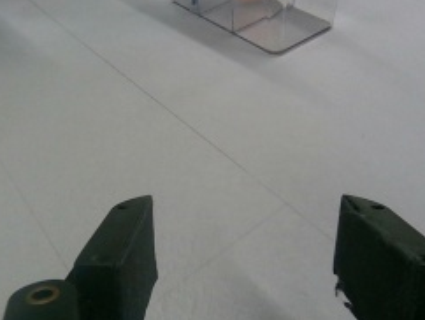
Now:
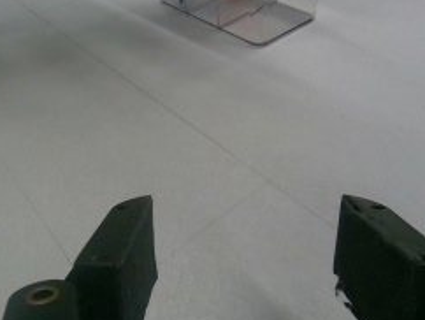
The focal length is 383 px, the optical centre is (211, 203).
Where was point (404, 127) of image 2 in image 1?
out of view
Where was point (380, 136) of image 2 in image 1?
[400, 157]
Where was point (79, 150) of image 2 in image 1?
[84, 159]
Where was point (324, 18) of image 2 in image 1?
[342, 27]
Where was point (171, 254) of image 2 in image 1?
[177, 278]
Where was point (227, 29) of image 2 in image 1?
[241, 34]
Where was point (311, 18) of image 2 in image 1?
[329, 26]
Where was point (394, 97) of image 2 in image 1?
[415, 115]
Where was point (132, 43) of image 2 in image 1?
[141, 45]
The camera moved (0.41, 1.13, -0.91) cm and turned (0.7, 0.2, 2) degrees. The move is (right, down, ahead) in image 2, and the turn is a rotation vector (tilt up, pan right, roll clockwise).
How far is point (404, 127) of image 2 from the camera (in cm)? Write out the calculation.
Match in image 1: out of view, so can't triangulate
Depth by eye ≈ 19.6 cm
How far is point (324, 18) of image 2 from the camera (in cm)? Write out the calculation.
Match in image 1: (342, 27)
Lens distortion: small
With the camera's turn undone = (342, 27) rotated by (-0.7, -0.2, -2) degrees = (334, 28)
Shift in x = 334 − 324 = 10 px
Pixels from centre = 334 − 211 = 123 px
Depth = (focal length × move right − pixels from centre × move ahead) / shift = (383 × 0.41 − 123 × (-0.91)) / 10 = (157.03 − (-111.93)) / 10 = 268.96 / 10 = 26.9 cm
